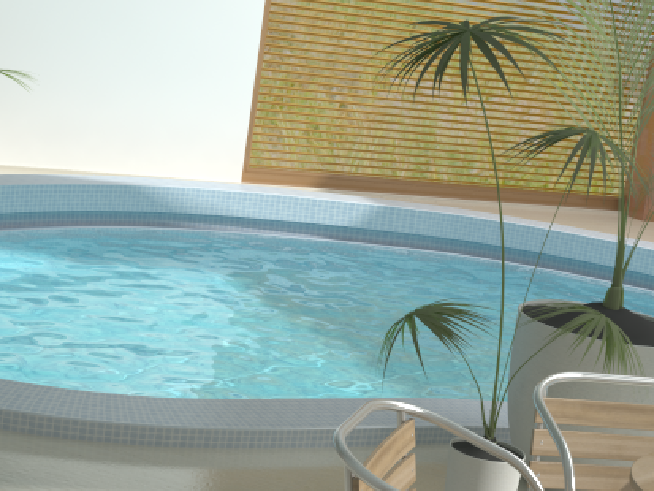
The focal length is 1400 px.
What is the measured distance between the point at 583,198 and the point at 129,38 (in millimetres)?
4883

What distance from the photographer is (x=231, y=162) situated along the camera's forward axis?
11.8 m

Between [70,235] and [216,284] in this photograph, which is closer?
[216,284]

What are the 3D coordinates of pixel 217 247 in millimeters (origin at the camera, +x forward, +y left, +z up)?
(10359, 808, -20)

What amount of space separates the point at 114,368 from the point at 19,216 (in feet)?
11.2

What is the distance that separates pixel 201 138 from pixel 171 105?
0.39 meters

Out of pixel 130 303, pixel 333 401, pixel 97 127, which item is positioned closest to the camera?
pixel 333 401

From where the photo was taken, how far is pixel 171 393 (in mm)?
6621

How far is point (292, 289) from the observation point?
933cm

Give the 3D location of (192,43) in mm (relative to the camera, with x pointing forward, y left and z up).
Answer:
(11380, 1089, 1626)

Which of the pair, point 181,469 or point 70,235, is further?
point 70,235

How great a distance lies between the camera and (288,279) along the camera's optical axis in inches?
378

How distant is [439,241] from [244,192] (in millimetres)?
1724

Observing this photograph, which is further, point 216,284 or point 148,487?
point 216,284

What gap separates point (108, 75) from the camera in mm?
11138

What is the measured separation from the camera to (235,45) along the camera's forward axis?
1155 cm

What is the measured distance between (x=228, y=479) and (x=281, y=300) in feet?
13.5

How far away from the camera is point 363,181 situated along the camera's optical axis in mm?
12545

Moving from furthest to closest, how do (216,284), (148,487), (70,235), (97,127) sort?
(97,127)
(70,235)
(216,284)
(148,487)

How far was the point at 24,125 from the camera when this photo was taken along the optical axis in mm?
10928

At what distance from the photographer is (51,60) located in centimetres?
1091

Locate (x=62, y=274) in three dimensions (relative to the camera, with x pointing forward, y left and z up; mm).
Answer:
(8748, 1658, -184)

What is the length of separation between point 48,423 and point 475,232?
6907 millimetres
